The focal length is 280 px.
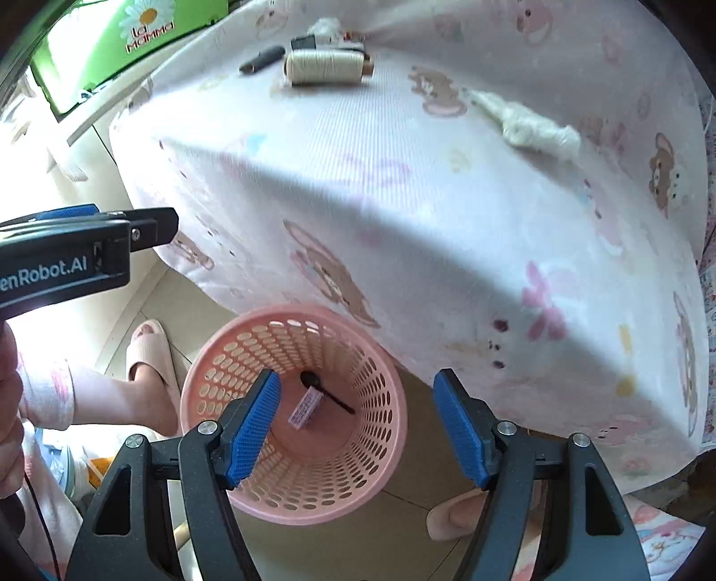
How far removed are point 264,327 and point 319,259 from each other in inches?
8.15

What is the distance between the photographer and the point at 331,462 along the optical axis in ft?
1.268

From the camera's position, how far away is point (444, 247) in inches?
3.42

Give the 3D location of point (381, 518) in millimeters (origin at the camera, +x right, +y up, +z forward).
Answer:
(41, -383, 372)

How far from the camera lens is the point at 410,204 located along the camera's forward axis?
0.303 feet

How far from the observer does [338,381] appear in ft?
1.501

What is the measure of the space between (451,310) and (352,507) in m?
0.233

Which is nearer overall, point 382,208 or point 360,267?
point 382,208

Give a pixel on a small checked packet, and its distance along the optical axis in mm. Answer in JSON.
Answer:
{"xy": [305, 409], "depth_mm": 407}

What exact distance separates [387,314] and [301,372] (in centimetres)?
36.6

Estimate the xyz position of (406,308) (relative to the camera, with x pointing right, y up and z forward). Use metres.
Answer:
(0.022, -0.003, 0.123)

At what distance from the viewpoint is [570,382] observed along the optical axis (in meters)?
0.088

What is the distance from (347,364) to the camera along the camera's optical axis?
14.93 inches

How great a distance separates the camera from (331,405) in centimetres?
44.7

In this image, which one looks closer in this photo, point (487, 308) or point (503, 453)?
point (503, 453)

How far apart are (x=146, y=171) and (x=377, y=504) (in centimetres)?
55.9

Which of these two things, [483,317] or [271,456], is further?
[271,456]

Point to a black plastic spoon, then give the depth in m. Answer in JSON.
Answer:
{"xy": [324, 393], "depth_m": 0.451}

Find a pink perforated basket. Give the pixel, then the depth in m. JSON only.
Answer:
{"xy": [384, 429], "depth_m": 0.294}

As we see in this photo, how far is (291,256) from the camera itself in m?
0.155
